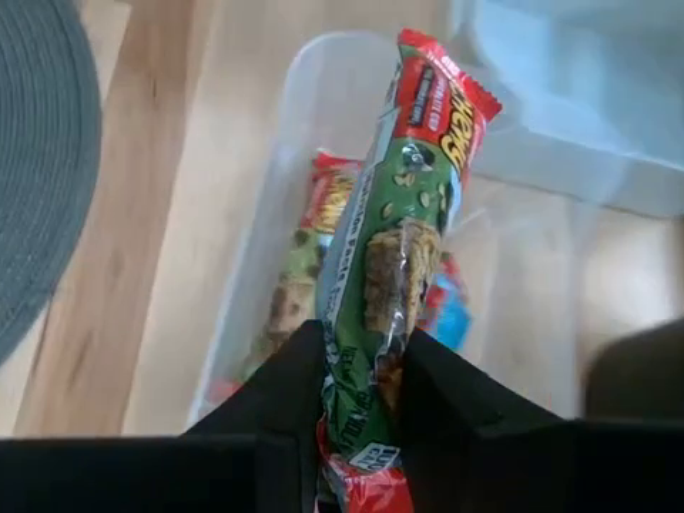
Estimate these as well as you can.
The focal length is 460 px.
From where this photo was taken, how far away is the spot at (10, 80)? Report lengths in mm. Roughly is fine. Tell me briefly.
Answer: 221 mm or so.
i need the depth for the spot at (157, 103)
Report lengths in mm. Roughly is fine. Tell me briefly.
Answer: About 239 mm from the camera.
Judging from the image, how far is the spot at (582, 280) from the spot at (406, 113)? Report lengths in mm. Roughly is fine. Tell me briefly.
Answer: ~202 mm
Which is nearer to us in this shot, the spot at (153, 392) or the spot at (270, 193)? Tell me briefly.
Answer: The spot at (153, 392) is closer to the camera.
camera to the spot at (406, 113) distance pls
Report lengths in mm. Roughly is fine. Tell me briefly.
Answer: That's 114 mm.
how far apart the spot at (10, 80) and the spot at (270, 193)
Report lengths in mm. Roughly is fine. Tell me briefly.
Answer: Roughly 143 mm.
